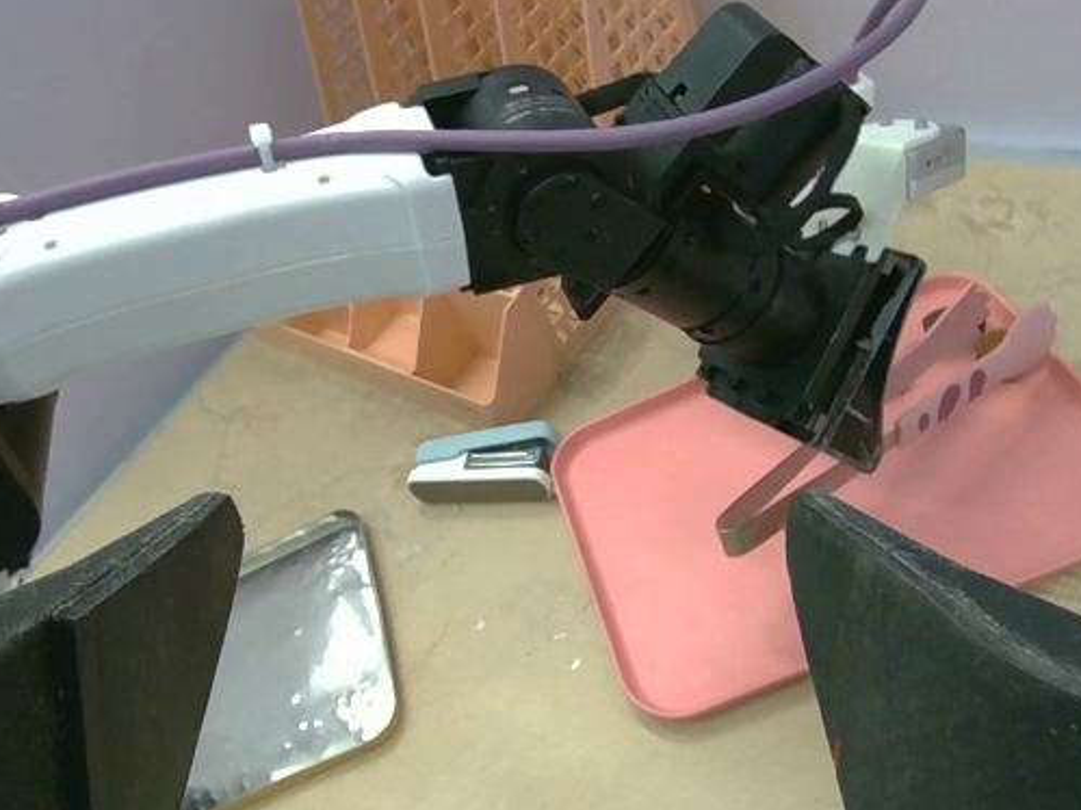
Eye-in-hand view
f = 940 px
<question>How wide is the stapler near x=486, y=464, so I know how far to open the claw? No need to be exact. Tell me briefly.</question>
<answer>About 5 cm.</answer>
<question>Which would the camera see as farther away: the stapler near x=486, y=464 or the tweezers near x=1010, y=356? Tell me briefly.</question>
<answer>It would be the stapler.</answer>
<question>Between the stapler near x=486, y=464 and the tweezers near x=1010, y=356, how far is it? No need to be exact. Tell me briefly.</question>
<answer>Looks like 33 cm.</answer>
